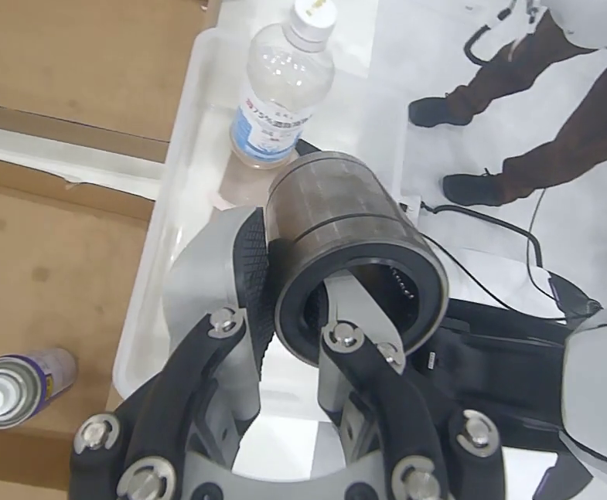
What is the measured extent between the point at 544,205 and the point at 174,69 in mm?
1485

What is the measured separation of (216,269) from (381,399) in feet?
0.18

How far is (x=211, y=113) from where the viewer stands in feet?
1.26

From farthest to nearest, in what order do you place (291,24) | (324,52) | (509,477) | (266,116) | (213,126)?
(509,477) > (213,126) > (266,116) > (324,52) > (291,24)

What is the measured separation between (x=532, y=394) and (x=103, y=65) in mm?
1000

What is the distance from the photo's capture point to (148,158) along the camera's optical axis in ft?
1.14

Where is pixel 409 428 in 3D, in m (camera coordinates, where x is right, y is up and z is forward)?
(0.020, -0.034, 0.072)

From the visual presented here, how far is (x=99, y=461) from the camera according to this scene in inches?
2.68

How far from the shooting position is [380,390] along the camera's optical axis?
0.08 m

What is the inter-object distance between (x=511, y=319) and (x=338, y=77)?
2.651 ft

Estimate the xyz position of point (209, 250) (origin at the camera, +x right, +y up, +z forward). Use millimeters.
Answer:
(-28, 0, 109)

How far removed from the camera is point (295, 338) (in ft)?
0.41

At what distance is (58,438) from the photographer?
0.29 m

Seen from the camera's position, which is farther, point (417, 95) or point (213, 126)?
point (417, 95)

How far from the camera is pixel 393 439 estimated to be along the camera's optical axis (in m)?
0.07

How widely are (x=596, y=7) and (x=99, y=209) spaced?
0.47m

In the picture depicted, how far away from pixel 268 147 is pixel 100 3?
0.824ft

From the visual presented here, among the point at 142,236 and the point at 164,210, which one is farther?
the point at 142,236

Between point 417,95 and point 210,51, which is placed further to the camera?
point 417,95

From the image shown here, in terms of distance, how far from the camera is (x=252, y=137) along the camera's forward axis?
0.33m

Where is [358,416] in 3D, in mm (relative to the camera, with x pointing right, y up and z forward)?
(12, -38, 85)

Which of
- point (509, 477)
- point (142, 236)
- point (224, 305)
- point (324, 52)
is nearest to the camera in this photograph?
point (224, 305)

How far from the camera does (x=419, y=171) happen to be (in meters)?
1.34
